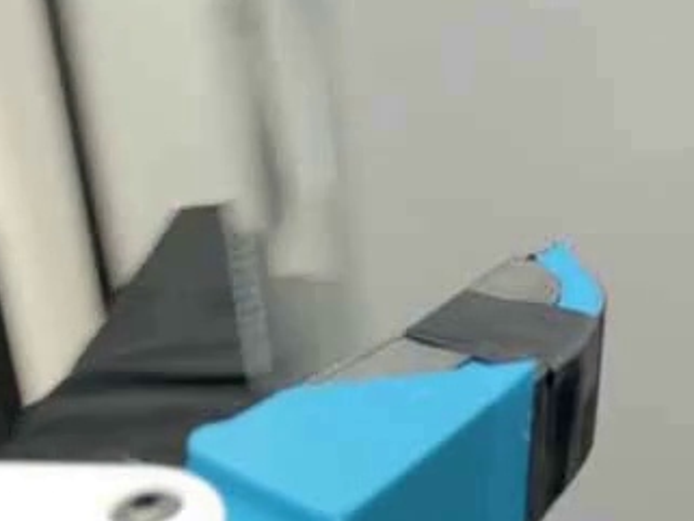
The camera sees the spot at pixel (664, 511) at a depth of 26.9 centimeters.
The depth of the spot at pixel (662, 368) is 25.9 centimeters.
The estimated depth of the spot at pixel (65, 195) from the camera is 98.6 centimeters.
The depth at the spot at pixel (65, 184) is 98.5 centimeters.
